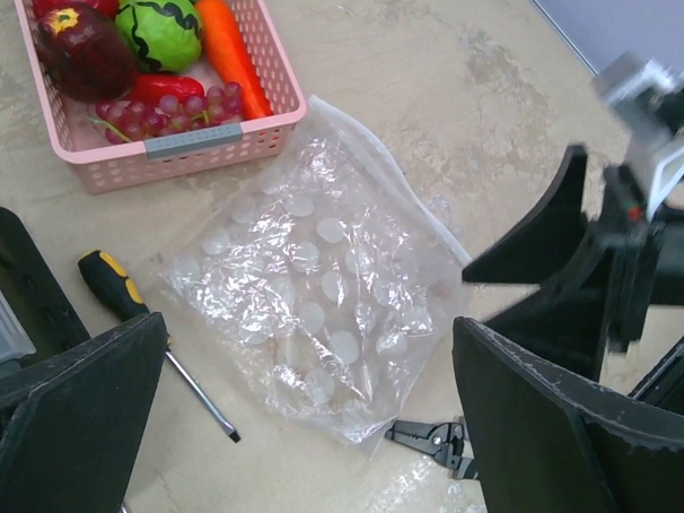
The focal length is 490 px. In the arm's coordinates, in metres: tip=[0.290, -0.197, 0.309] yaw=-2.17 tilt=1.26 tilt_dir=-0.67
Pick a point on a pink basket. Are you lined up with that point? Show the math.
Pink basket: at (111, 167)
Going straight down, the gripper lands at: (239, 409)
Gap right in the picture ~ -0.126 m
Gap up in the picture ~ 0.184 m
Picture right, in the arm's axes = (cos(yaw), sin(yaw)) = (cos(-2.17), sin(-2.17)) = (-0.564, -0.826)
Picture up, in the arm's axes = (-sin(yaw), cos(yaw)) = (0.826, -0.564)
Move = gap right * picture right + gap up * picture up = -0.126 * (-0.564, -0.826) + 0.184 * (0.826, -0.564) = (0.223, 0.000) m
Goal = tip + move = (0.290, -0.197) + (0.223, 0.000) = (0.513, -0.197) m
Length of the move = sqrt(0.223**2 + 0.000**2) = 0.223 m
Lined up (within 0.02 m)? 0.223 >= 0.02, so no
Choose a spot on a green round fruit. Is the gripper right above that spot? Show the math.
Green round fruit: at (157, 18)
Going straight down, the gripper lands at: (239, 409)
Gap right in the picture ~ -0.105 m
Gap up in the picture ~ 0.323 m
Picture right, in the arm's axes = (cos(yaw), sin(yaw)) = (cos(-2.17), sin(-2.17)) = (-0.564, -0.826)
Picture up, in the arm's axes = (-sin(yaw), cos(yaw)) = (0.826, -0.564)
Move = gap right * picture right + gap up * picture up = -0.105 * (-0.564, -0.826) + 0.323 * (0.826, -0.564) = (0.326, -0.095) m
Goal = tip + move = (0.290, -0.197) + (0.326, -0.095) = (0.616, -0.292) m
Length of the move = sqrt(0.326**2 + (-0.095)**2) = 0.340 m
Lined up (within 0.02 m)? 0.340 >= 0.02, so no
